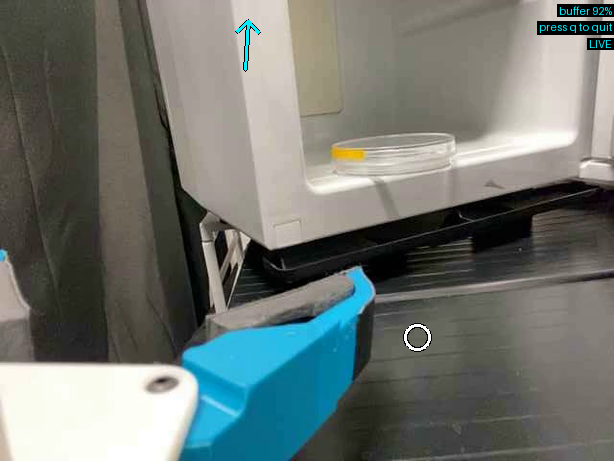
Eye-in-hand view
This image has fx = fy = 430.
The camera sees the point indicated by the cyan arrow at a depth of 0.235 m.
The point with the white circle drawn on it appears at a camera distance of 0.226 m.
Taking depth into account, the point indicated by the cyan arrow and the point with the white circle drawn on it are 0.191 m apart.
